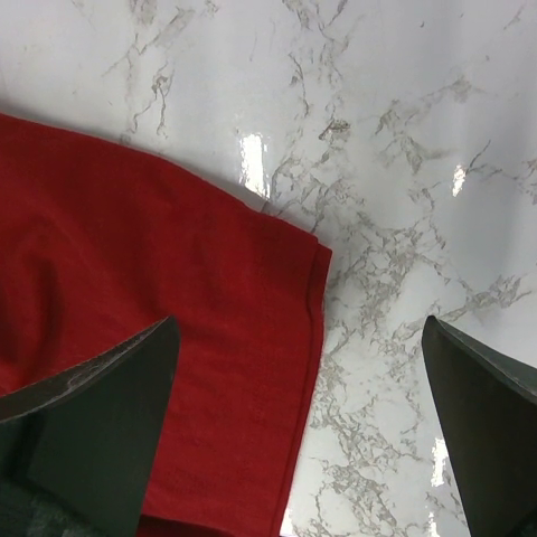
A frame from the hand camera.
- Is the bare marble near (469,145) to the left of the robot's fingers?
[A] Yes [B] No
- B
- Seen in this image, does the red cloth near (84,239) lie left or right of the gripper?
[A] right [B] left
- B
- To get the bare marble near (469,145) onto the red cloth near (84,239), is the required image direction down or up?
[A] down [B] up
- A
